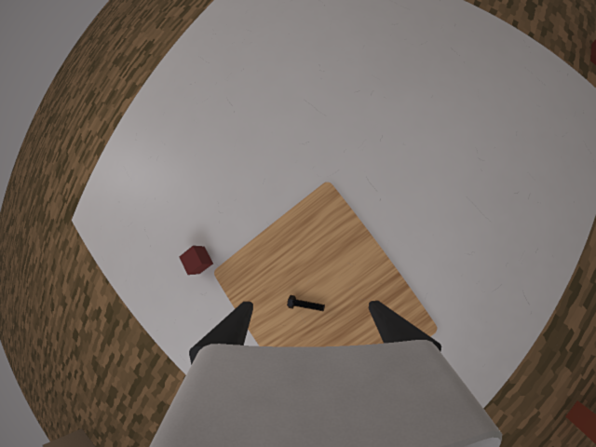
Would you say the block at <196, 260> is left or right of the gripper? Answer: Left.
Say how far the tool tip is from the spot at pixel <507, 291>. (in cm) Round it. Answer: ~36 cm.
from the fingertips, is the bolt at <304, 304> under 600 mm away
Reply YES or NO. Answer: YES.
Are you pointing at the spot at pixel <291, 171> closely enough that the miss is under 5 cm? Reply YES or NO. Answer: NO.
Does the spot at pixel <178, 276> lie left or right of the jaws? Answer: Left.
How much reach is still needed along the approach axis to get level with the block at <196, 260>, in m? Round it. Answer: ~0.27 m.
